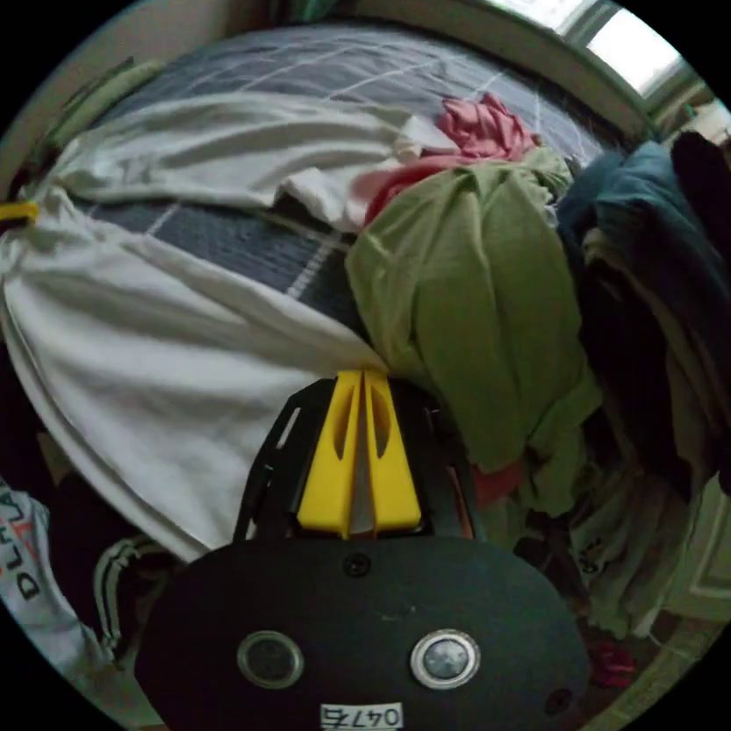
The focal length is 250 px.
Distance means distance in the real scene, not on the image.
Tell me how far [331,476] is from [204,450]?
141 millimetres

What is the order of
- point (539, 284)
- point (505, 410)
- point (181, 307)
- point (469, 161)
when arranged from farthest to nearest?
1. point (181, 307)
2. point (469, 161)
3. point (505, 410)
4. point (539, 284)

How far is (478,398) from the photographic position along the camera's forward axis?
116mm

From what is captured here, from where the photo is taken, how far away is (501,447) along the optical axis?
12.1 cm

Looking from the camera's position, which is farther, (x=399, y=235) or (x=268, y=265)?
(x=268, y=265)

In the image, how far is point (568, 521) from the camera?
0.16 m

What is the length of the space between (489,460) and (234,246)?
25.4 cm

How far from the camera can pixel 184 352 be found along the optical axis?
0.16m

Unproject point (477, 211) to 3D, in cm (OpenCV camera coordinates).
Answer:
(5.8, -8.1, 10.8)

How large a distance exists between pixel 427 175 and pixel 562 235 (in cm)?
9.7

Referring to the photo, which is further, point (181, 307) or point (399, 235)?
point (181, 307)

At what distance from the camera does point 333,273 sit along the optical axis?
194mm

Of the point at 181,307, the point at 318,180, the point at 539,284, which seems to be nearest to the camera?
the point at 539,284

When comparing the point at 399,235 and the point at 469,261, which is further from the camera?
the point at 399,235

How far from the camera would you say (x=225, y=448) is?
0.16 m

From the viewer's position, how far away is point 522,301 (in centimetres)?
9.6

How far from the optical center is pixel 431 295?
0.11 metres

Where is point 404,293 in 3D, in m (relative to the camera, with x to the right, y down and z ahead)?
(0.020, -0.037, 0.123)

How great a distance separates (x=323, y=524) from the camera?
0.185ft

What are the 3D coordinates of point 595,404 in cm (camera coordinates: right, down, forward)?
(13.6, 2.1, 10.6)

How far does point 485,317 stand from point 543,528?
23.2cm

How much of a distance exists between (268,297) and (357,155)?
19.5cm

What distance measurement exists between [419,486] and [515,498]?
157 millimetres
